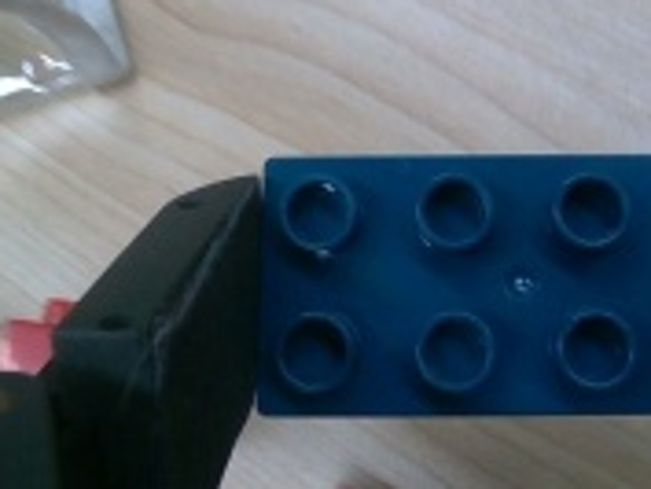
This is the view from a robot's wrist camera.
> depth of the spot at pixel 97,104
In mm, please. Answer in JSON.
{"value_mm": 192}
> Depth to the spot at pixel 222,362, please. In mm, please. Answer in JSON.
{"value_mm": 85}
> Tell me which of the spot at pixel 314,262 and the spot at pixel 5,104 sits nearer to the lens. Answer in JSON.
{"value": "spot at pixel 314,262"}
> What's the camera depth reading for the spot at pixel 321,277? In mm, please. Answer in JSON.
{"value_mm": 98}
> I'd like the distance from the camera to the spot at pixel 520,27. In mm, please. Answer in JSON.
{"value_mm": 172}
